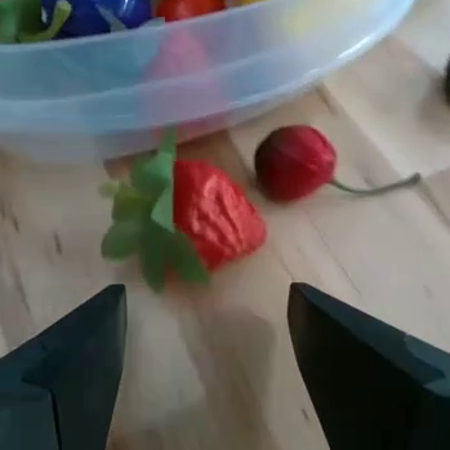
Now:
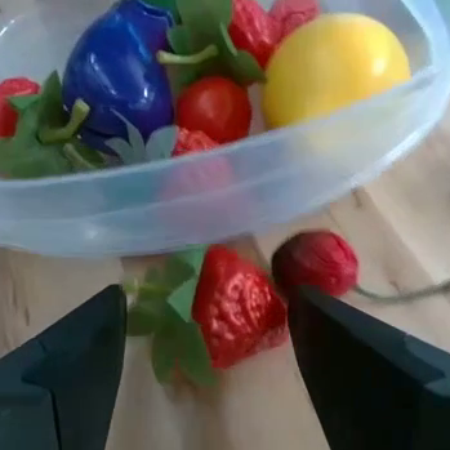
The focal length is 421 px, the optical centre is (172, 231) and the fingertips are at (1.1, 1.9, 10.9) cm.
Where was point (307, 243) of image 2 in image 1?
[289, 135]
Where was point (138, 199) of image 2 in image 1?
[122, 79]
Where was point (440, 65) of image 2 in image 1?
out of view
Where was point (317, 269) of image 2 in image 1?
[300, 158]
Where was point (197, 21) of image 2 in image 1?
out of view
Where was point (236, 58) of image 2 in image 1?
out of view
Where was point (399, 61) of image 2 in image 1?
out of view
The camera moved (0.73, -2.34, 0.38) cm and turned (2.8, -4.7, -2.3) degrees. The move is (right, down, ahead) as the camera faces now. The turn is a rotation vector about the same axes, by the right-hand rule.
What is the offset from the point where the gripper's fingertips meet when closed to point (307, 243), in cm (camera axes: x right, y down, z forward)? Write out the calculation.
Match in image 1: (289, 135)
Lens distortion: small
Corrected for the turn = (289, 135) rotated by (-2.8, 4.7, 2.3) degrees = (329, 160)
Shift in y = 160 − 243 = -83 px
Pixels from centre = 160 − 231 = -71 px
Depth = (focal length × move down − pixels from centre × move ahead) ÷ shift = (421 × (-2.34) − (-71) × 0.38) ÷ (-83) = (-985.14 − (-26.98)) ÷ (-83) = -958.16 ÷ (-83) = 11.5 cm
Right of the camera = (x − centre x) × depth ÷ focal length = (307 − 172) × 11.5 ÷ 421 = 3.7 cm
Down from the camera = (y − centre y) × depth ÷ focal length = (243 − 231) × 11.5 ÷ 421 = 0.3 cm
Offset = (right, down, depth) − fingertips = (3.7, 0.3, 11.5) − (1.1, 1.9, 10.9) = (2.6, -1.6, 0.6) cm
If I closed now, would that point be between the fingertips? maybe
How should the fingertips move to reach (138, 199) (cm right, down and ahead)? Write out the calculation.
Match in image 1: (122, 79)
Lens distortion: small
Corrected for the turn = (122, 79) rotated by (-2.8, 4.7, 2.3) degrees = (163, 102)
Shift in y = 102 − 199 = -97 px
Pixels from centre = 102 − 231 = -129 px
Depth = (focal length × move down − pixels from centre × move ahead) ÷ shift = (421 × (-2.34) − (-129) × 0.38) ÷ (-97) = (-985.14 − (-49.02)) ÷ (-97) = -936.12 ÷ (-97) = 9.7 cm
Right of the camera = (x − centre x) × depth ÷ focal length = (138 − 172) × 9.7 ÷ 421 = -0.8 cm
Down from the camera = (y − centre y) × depth ÷ focal length = (199 − 231) × 9.7 ÷ 421 = -0.7 cm
Offset = (right, down, depth) − fingertips = (-0.8, -0.7, 9.7) − (1.1, 1.9, 10.9) = (-1.9, -2.6, -1.2) cm
If I closed now, would that point be between the fingertips? no
